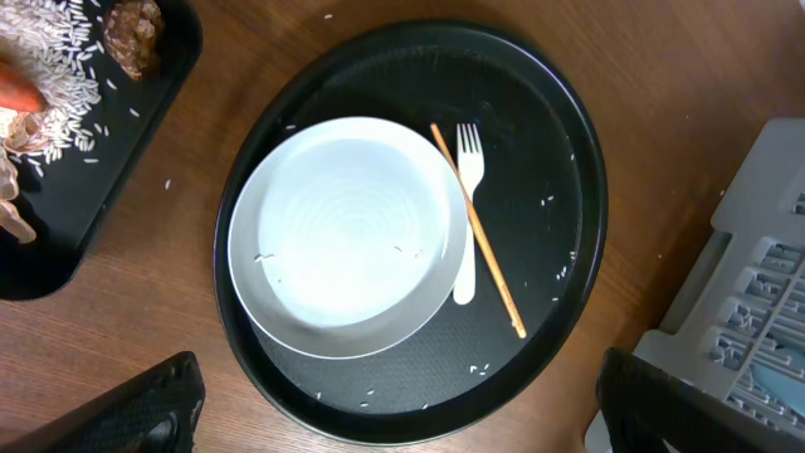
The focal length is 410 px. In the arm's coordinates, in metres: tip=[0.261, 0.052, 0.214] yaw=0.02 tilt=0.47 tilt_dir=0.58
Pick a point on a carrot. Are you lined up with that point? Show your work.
Carrot: at (20, 96)
Going straight down, the gripper lands at: (281, 211)
Gap right in the picture ≈ -0.135 m
Gap up in the picture ≈ 0.073 m
Picture right, in the arm's axes = (cos(yaw), sin(yaw)) = (cos(0.02), sin(0.02)) = (1.000, 0.020)
Picture up, in the arm's axes = (-sin(yaw), cos(yaw)) = (-0.020, 1.000)
Move = gap right × picture right + gap up × picture up = -0.135 × (1.000, 0.020) + 0.073 × (-0.020, 1.000) = (-0.136, 0.070) m
Goal = tip + move = (0.261, 0.052) + (-0.136, 0.070) = (0.125, 0.122) m
Length of the move = √((-0.136)² + 0.070²) = 0.153 m
Lined up (within 0.02 m)? 0.153 ≥ 0.02, so no
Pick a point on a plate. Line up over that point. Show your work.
Plate: at (347, 230)
Going straight down, the gripper lands at: (281, 211)
Gap right in the picture ≈ 0.050 m
Gap up in the picture ≈ -0.019 m
Picture right, in the arm's axes = (cos(yaw), sin(yaw)) = (cos(0.02), sin(0.02)) = (1.000, 0.020)
Picture up, in the arm's axes = (-sin(yaw), cos(yaw)) = (-0.020, 1.000)
Move = gap right × picture right + gap up × picture up = 0.050 × (1.000, 0.020) + (-0.019) × (-0.020, 1.000) = (0.050, -0.018) m
Goal = tip + move = (0.261, 0.052) + (0.050, -0.018) = (0.311, 0.034) m
Length of the move = √(0.050² + (-0.018)²) = 0.053 m
Lined up before moving (within 0.02 m)? 0.053 ≥ 0.02, so no
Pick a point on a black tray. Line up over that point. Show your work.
Black tray: at (445, 73)
Going straight down, the gripper lands at: (281, 211)
Gap right in the picture ≈ 0.131 m
Gap up in the picture ≈ 0.104 m
Picture right, in the arm's axes = (cos(yaw), sin(yaw)) = (cos(0.02), sin(0.02)) = (1.000, 0.020)
Picture up, in the arm's axes = (-sin(yaw), cos(yaw)) = (-0.020, 1.000)
Move = gap right × picture right + gap up × picture up = 0.131 × (1.000, 0.020) + 0.104 × (-0.020, 1.000) = (0.129, 0.107) m
Goal = tip + move = (0.261, 0.052) + (0.129, 0.107) = (0.390, 0.159) m
Length of the move = √(0.129² + 0.107²) = 0.168 m
Lined up before moving (within 0.02 m)? 0.168 ≥ 0.02, so no
